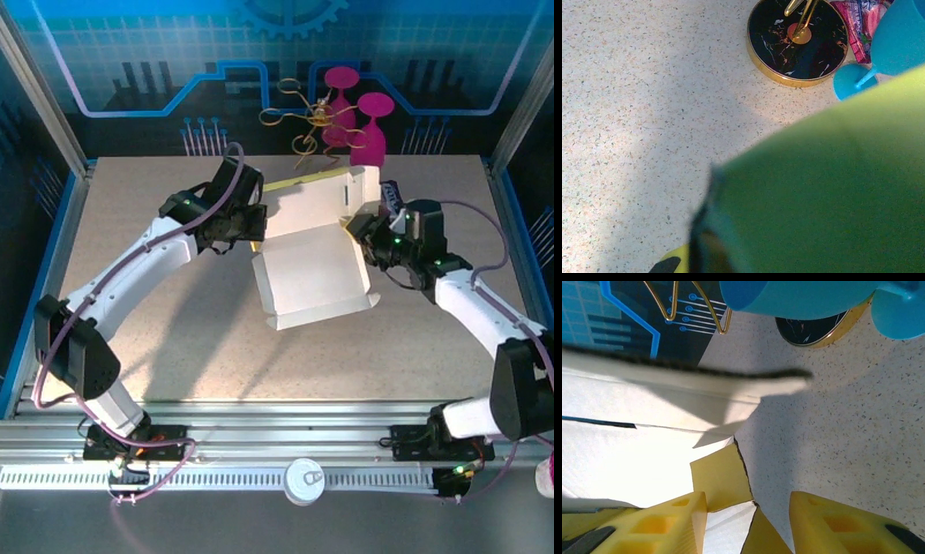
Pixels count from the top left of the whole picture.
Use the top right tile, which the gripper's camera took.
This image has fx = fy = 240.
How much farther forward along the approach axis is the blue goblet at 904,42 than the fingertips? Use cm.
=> 17.7 centimetres.
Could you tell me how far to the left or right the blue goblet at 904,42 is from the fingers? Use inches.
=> Right by 5.3 inches.
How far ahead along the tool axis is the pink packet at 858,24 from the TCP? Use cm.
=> 34.0 centimetres.
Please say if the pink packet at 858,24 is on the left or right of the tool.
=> Right.
